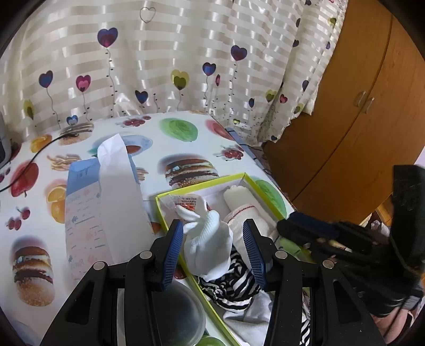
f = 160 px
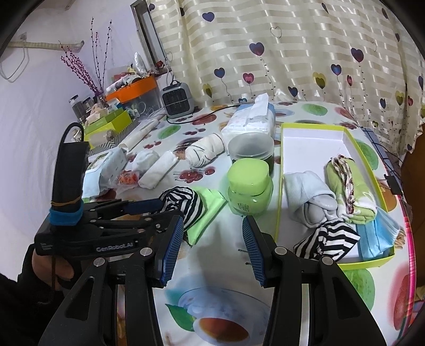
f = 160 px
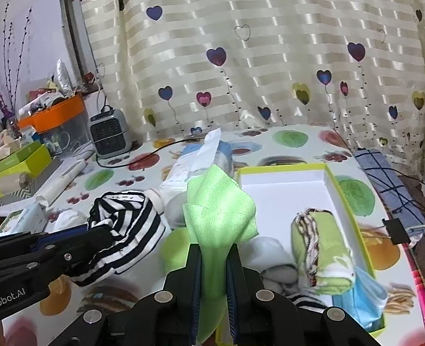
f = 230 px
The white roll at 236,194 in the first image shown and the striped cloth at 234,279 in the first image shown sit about 0.130 m from each other.
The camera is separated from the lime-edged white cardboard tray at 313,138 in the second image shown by 0.294 m.
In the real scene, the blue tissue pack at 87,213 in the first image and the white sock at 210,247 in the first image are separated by 0.111 m, point to point.
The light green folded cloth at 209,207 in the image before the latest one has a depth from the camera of 0.217 m.
